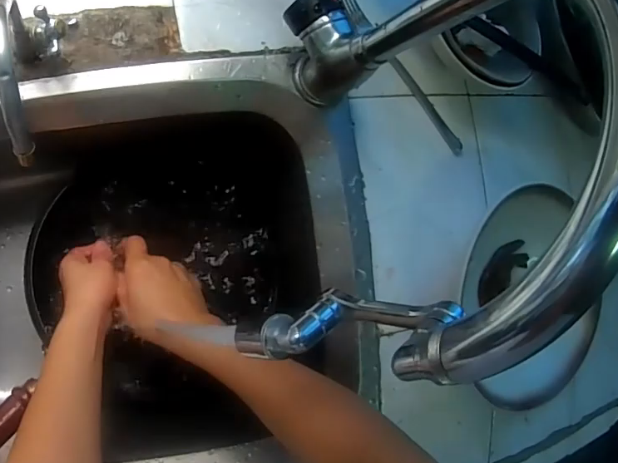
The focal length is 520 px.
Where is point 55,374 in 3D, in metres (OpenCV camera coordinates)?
(-0.198, 0.117, 0.364)

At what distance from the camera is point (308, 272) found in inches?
19.57

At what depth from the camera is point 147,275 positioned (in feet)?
1.468

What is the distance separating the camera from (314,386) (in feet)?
1.267

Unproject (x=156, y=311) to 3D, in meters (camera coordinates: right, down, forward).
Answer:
(-0.131, 0.069, 0.426)

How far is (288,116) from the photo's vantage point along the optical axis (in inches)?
18.57

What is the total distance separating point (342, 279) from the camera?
1.573 feet

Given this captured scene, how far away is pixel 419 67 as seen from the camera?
507mm

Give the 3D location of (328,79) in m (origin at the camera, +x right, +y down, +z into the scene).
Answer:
(0.021, -0.129, 0.429)

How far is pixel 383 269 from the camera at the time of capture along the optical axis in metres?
0.492

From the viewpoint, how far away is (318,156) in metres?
0.478

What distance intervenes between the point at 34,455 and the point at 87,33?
350mm

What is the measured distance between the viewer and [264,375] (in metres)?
0.392
